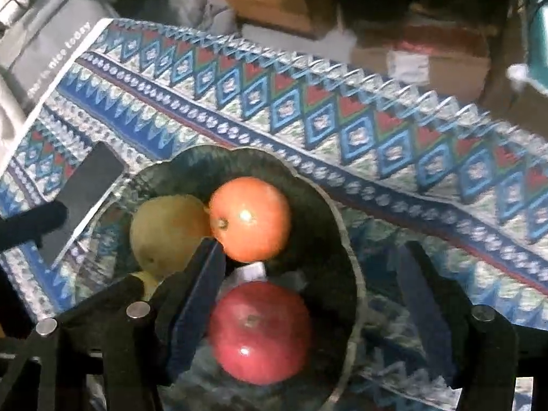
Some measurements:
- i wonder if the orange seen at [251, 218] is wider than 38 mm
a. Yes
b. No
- a
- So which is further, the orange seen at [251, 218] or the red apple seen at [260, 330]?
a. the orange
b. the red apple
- a
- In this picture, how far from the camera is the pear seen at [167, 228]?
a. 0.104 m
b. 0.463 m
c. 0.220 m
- c
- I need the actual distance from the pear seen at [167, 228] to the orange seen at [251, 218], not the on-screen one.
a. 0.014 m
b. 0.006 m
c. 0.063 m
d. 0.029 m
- c
